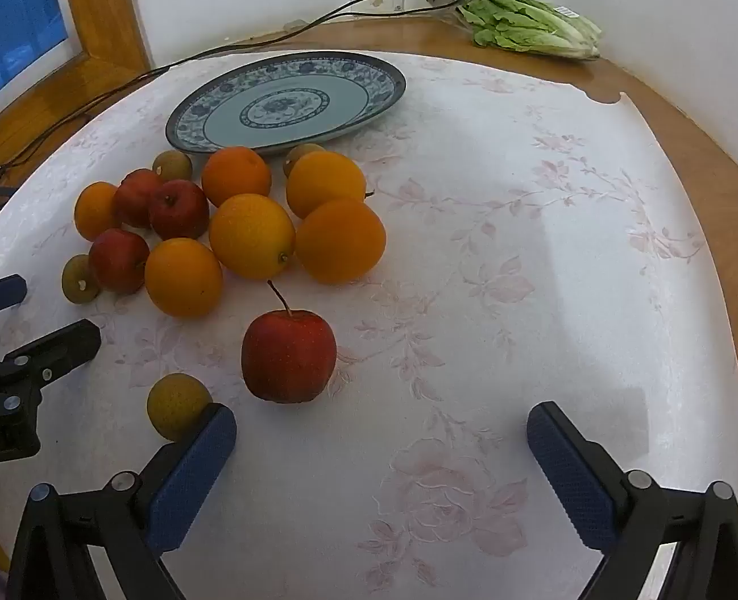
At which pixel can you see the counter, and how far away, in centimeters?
(552, 265), 14.6 centimeters

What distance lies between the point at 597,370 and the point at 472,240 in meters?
0.081

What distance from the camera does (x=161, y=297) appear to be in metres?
0.121

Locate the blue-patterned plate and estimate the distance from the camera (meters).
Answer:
[291,95], 0.239 meters

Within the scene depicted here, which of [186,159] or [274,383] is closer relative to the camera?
[274,383]

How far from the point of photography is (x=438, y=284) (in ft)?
0.471

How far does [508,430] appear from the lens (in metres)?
0.110

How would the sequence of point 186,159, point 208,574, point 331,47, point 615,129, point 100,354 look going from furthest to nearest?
1. point 331,47
2. point 615,129
3. point 186,159
4. point 100,354
5. point 208,574

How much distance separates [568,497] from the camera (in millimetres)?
71

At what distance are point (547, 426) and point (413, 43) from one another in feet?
1.442

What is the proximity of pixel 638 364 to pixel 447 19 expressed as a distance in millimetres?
487

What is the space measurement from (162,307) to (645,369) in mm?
205

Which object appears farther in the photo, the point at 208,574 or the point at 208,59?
the point at 208,59

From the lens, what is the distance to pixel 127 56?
33.8 centimetres

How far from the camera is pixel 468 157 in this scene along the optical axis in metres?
0.192

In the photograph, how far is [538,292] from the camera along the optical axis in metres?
0.139

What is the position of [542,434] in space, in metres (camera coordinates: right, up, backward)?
(0.054, -0.042, -0.094)

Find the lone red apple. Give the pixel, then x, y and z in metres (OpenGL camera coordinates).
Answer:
[289, 356], at (-0.023, -0.016, -0.099)

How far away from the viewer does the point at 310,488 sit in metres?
0.103

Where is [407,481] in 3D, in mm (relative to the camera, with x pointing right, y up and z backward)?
(12, -59, -103)
